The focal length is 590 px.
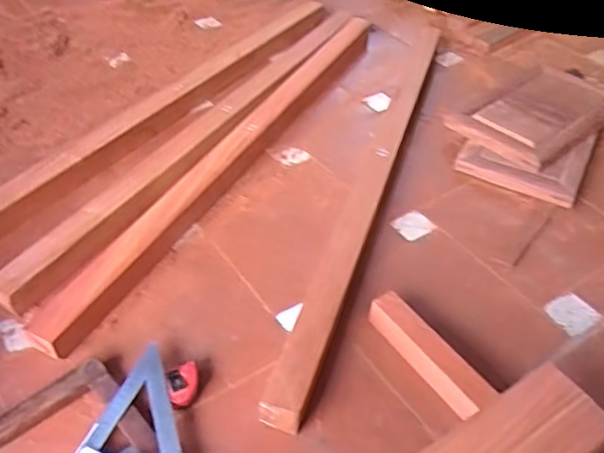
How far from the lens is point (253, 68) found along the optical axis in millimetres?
1479

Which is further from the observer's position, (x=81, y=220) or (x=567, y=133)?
(x=567, y=133)

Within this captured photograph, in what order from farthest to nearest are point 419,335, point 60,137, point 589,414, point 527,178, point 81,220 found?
1. point 60,137
2. point 527,178
3. point 81,220
4. point 419,335
5. point 589,414

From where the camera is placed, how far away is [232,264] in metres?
1.02

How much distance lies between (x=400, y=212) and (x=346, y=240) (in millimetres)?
182

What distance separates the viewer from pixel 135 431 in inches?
30.81

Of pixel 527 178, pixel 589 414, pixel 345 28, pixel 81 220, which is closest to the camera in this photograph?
pixel 589 414

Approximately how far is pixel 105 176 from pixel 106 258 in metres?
0.28

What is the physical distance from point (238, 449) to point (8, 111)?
1.00 m

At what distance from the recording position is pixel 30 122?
1.35 meters

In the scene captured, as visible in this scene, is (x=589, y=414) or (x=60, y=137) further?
(x=60, y=137)

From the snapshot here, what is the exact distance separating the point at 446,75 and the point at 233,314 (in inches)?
38.04

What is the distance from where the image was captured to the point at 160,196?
1091 mm

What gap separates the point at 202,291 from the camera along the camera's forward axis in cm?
98.2

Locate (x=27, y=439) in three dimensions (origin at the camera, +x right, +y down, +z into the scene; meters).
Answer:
(-0.362, 0.280, 0.771)

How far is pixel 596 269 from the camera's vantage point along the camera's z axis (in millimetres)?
1045

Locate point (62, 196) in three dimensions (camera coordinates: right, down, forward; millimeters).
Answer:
(-463, -59, 1133)

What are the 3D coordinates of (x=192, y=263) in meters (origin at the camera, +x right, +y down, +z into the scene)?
(-0.191, 0.065, 1.021)

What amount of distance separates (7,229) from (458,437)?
85.2 cm

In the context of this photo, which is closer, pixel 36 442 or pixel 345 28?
pixel 36 442

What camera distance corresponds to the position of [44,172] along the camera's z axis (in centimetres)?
111.5

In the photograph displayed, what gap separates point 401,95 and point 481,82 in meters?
0.30

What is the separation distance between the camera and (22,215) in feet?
3.57
